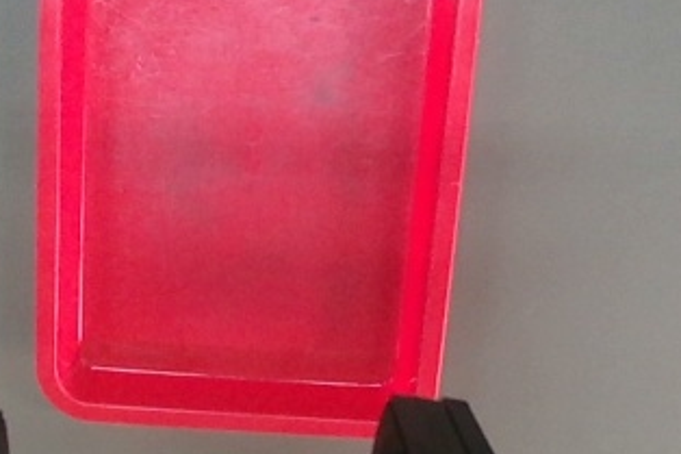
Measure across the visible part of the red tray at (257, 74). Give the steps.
Real size ≈ 26.2 cm
Edges: (39, 157), (459, 182)
Apparent size = sqrt((459 - 39)^2 + (182 - 157)^2) = 421 px
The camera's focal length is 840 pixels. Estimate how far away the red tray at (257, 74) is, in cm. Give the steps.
Distance = focal length * real size / apparent size = 840 * 26.2 / 421 = 52.3 cm
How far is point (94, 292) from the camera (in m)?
0.567
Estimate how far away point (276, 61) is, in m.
0.536
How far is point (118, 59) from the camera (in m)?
0.538
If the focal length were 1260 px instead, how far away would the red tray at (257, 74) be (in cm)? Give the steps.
Distance = focal length * real size / apparent size = 1260 * 26.2 / 421 = 78.4 cm
